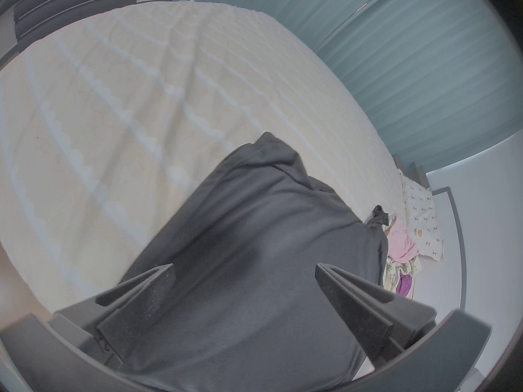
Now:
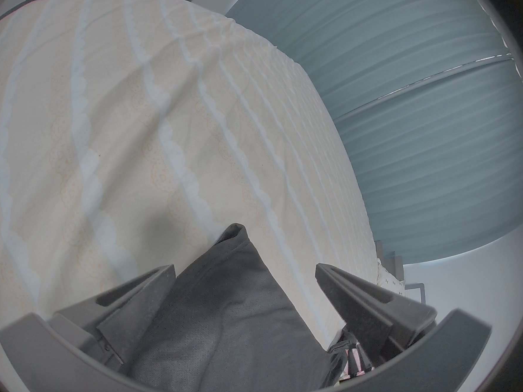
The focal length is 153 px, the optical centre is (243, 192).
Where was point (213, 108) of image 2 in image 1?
[214, 58]
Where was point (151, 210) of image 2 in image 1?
[206, 101]
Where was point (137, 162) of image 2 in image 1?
[191, 84]
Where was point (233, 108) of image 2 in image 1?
[225, 55]
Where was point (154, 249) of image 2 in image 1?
[213, 115]
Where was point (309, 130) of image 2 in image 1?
[286, 59]
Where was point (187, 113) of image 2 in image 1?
[202, 62]
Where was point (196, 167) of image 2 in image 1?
[219, 83]
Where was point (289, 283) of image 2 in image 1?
[300, 144]
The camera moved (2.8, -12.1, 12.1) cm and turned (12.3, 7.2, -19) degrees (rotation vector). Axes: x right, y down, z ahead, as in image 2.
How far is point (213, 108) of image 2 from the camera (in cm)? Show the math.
In image 1: (214, 58)
Lens distortion: too large to triangulate
Estimated depth: about 17.5 cm
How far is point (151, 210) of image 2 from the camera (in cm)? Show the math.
In image 1: (206, 101)
Lens distortion: too large to triangulate
Estimated depth: about 10.6 cm
